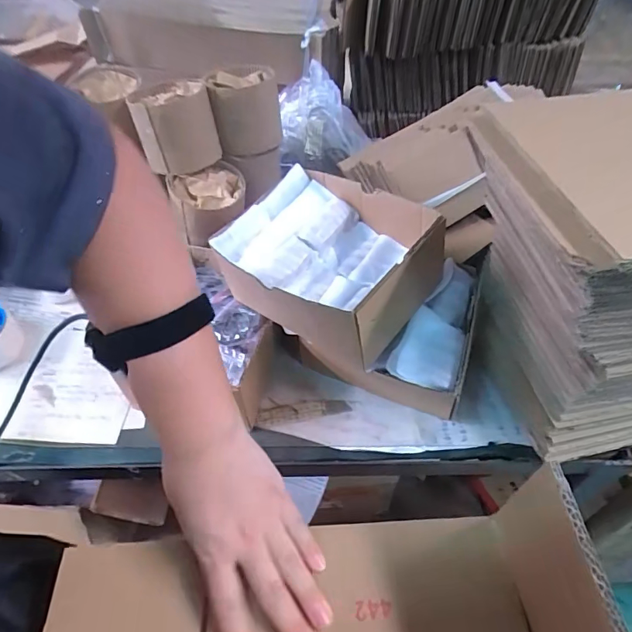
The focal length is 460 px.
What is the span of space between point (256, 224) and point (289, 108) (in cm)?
27.9

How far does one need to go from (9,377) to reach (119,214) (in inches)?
16.92

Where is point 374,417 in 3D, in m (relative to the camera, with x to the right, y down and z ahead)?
(0.068, 0.118, 0.536)

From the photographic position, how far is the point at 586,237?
0.317 metres

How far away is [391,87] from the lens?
745mm

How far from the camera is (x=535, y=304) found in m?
0.464

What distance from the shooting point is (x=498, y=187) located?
0.456m

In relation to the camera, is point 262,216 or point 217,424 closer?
point 217,424

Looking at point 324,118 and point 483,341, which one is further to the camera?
point 324,118

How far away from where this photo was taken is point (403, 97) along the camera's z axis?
30.02 inches

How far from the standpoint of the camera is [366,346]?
0.433 metres

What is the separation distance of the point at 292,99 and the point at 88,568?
626mm

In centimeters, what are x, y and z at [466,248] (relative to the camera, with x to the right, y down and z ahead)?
(17.9, -8.0, 54.6)

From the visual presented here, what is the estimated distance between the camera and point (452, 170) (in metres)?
0.609

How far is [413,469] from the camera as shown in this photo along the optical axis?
1.699 feet

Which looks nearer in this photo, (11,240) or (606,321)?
(11,240)

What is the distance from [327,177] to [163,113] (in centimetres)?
20.1

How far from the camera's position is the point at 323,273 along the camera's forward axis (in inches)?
19.75

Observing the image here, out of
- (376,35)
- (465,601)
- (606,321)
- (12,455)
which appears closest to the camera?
(465,601)

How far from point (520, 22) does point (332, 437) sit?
680 millimetres

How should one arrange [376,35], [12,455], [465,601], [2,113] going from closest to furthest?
[2,113] → [465,601] → [12,455] → [376,35]

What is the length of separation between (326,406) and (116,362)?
0.283 m

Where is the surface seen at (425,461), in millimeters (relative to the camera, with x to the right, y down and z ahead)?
(120, 159, 504)
